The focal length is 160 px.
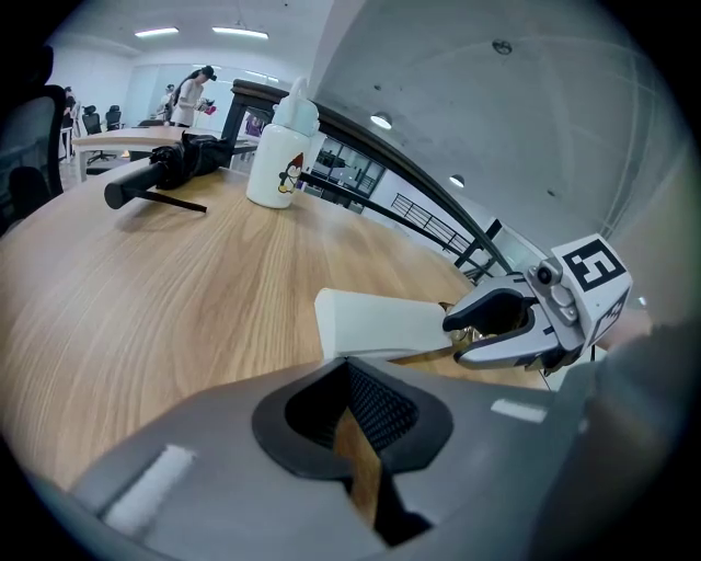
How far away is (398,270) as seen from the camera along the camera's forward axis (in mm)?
308

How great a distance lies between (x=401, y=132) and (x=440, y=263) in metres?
5.714

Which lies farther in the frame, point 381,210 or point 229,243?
point 381,210

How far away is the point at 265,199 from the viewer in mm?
247

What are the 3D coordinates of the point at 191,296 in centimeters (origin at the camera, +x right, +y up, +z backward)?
(-11.5, -1.5, -9.7)

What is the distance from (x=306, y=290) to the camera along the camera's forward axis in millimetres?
160

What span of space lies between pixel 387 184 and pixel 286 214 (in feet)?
20.033

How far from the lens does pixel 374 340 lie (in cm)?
13.3

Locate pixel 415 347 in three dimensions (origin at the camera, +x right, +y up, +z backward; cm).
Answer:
(7.0, -7.1, -14.8)

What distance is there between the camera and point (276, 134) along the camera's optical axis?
0.189 meters

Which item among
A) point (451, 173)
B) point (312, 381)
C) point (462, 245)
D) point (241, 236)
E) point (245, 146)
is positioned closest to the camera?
point (312, 381)

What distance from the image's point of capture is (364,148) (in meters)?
0.505

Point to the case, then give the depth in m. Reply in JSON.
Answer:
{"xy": [383, 323], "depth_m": 0.144}

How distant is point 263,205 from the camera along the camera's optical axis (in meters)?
0.253

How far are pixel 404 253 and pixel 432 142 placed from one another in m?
5.576

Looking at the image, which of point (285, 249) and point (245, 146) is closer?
point (285, 249)

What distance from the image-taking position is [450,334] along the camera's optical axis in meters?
0.185

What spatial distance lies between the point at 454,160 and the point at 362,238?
5670 millimetres
